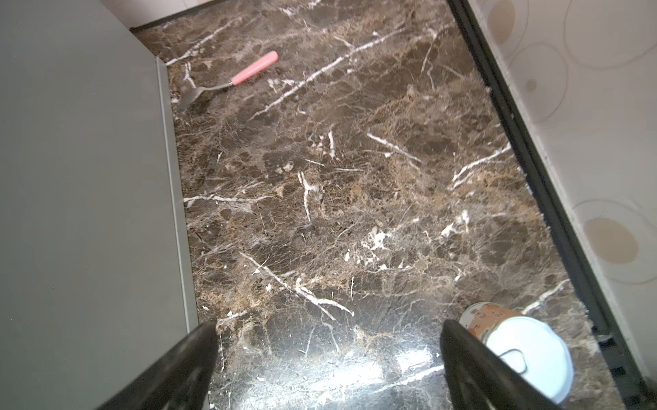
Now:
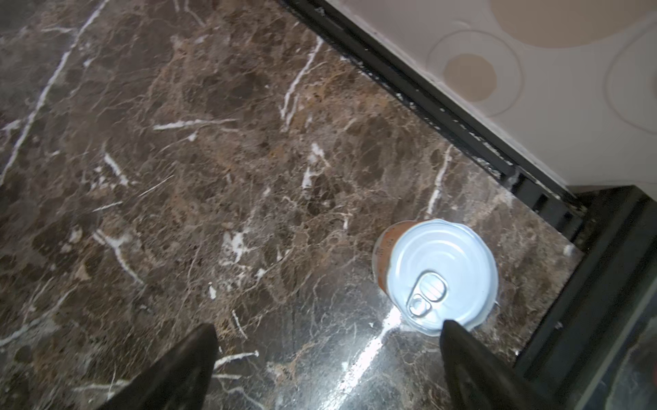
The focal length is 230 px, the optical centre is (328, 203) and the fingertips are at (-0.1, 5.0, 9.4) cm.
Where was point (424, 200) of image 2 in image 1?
[524, 303]
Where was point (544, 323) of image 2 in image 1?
out of view
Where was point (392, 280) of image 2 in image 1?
[492, 338]
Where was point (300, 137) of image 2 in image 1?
[458, 200]
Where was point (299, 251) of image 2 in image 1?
[415, 272]
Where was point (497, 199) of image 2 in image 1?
[583, 342]
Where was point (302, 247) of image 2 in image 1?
[418, 271]
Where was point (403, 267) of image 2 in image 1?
[504, 336]
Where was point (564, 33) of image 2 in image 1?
out of view
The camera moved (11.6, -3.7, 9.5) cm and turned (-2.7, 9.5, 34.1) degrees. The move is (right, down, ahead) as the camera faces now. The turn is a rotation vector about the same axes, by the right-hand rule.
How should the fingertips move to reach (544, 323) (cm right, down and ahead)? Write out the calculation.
Match in image 1: out of view, so can't triangulate
Depth ≈ 21.3 cm
Right of the camera ≈ 20.1 cm
Down from the camera ≈ 10.5 cm
Offset = (right, down, depth) - fingertips = (20.1, 10.5, 21.3) - (-0.1, 5.0, 9.4) = (20.2, 5.5, 11.9) cm
Is that point where the fingertips would close? no
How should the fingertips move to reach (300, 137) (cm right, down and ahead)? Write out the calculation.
Match in image 1: (458, 200)
Lens distortion: small
Without the rotation = (458, 200) rotated by (2.7, -9.5, -34.1) degrees = (389, 133)
Shift in x = 389 - 300 = 89 px
Pixels from centre = 389 - 328 = 61 px
Depth = (focal length * move right - pixels from centre * move ahead) / shift = (230 * 11.6 - 61 * 9.5) / 89 = (2668 - 579.5) / 89 = 2088.5 / 89 = 23.5 cm
Right of the camera ≈ -2.8 cm
Down from the camera ≈ -6.3 cm
Offset = (right, down, depth) - fingertips = (-2.8, -6.3, 23.5) - (-0.1, 5.0, 9.4) = (-2.7, -11.3, 14.1) cm
Is that point where the fingertips would close? no
